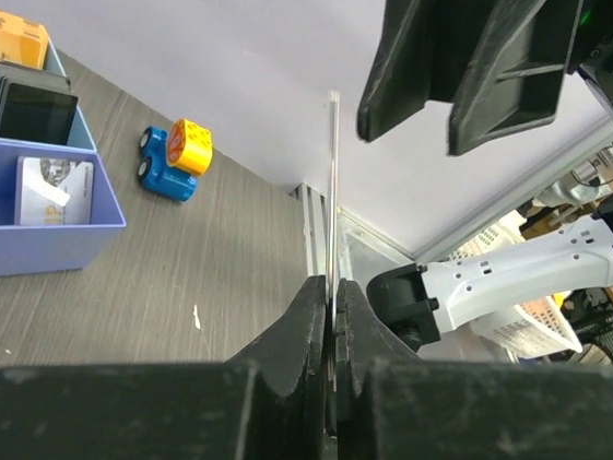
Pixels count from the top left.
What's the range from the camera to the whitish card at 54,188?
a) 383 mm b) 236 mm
a) 383 mm
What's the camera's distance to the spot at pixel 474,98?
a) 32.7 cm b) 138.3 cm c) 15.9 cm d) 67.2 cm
c) 15.9 cm
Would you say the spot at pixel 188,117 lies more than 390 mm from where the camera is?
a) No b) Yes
b) Yes
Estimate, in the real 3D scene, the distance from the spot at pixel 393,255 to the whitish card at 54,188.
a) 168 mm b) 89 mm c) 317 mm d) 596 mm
d) 596 mm
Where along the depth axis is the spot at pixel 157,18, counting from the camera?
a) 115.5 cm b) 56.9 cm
b) 56.9 cm
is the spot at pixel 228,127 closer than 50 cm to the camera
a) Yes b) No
b) No
